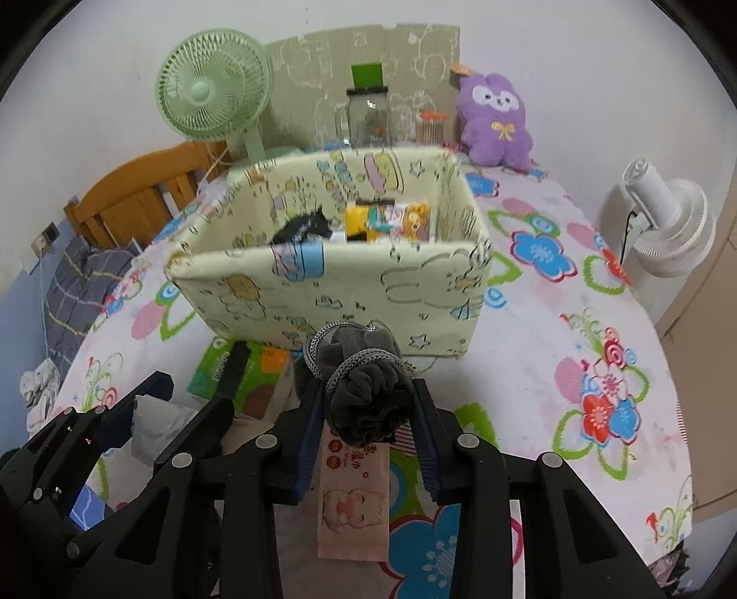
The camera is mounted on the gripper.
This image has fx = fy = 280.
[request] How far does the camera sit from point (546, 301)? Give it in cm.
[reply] 21.9
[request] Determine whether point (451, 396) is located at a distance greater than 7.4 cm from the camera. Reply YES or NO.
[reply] YES
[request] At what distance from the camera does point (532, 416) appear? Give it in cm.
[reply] 16.0
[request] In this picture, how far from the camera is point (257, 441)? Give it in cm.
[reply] 7.5
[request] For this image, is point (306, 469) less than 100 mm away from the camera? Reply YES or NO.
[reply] YES
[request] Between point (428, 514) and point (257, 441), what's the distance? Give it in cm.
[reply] 11.8
